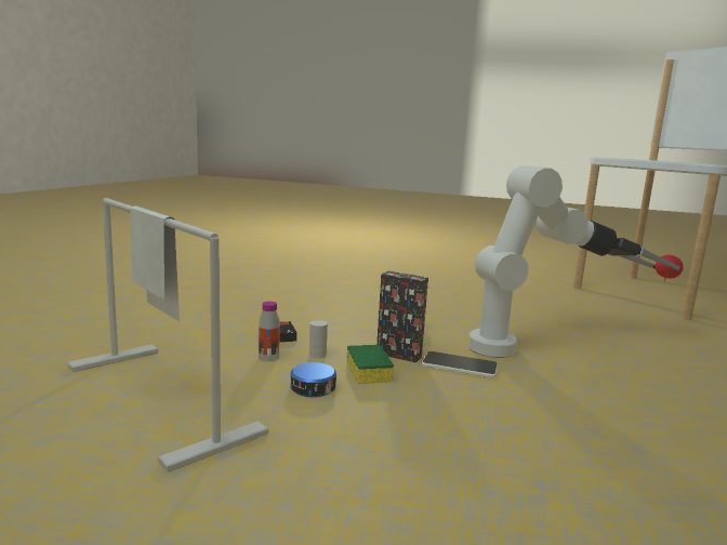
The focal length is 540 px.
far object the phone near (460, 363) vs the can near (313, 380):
phone
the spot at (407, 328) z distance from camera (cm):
115.6
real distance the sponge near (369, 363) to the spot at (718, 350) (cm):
93.1
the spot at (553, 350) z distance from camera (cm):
127.1
